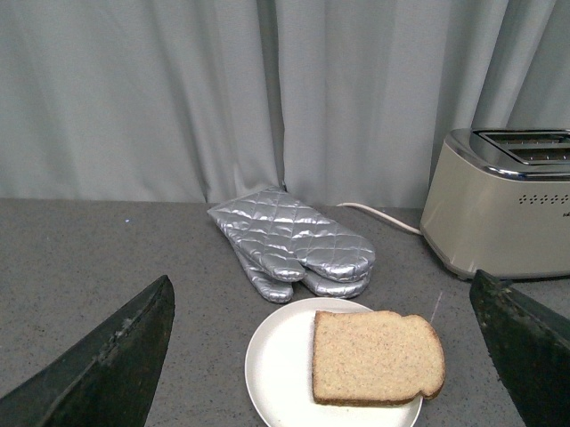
distance camera the point at (176, 181)
I need it in cm. Just the number.
=> 66.2
Which of the point at (46, 174) and the point at (380, 324) is at the front, depth-wise?
=> point at (380, 324)
How far is the point at (395, 69) from me, looking through this camera in cm? Just the number.
=> 54.6
Could you estimate how far the point at (49, 388) is from the camera in cm? Just the number.
=> 6.1
Give the 3D distance separating the point at (49, 388) and the point at (555, 252). I need it in cm. Just the number.
=> 58.2
